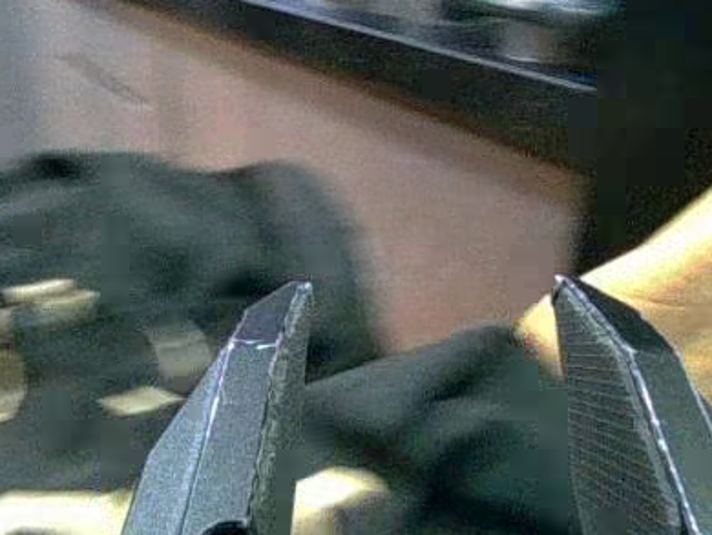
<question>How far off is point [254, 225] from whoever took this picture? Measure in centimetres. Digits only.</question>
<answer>26</answer>
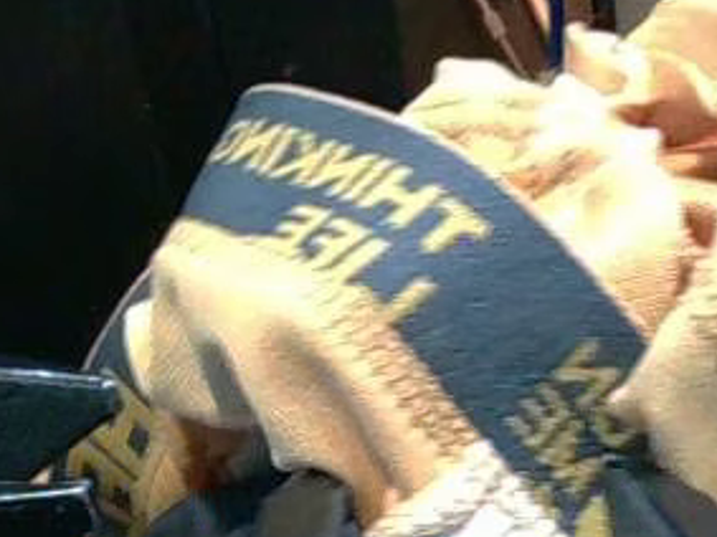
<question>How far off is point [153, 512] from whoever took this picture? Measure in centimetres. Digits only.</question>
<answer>16</answer>
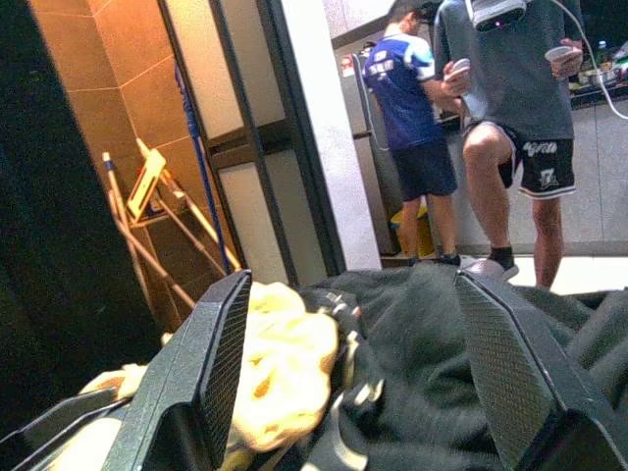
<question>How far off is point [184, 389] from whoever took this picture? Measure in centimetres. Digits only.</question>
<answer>7</answer>
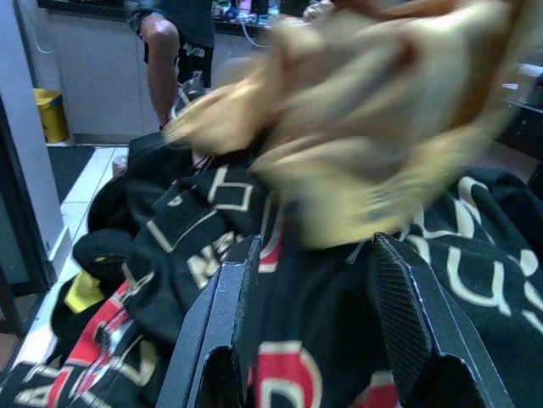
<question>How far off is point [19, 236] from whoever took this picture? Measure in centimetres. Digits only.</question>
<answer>96</answer>
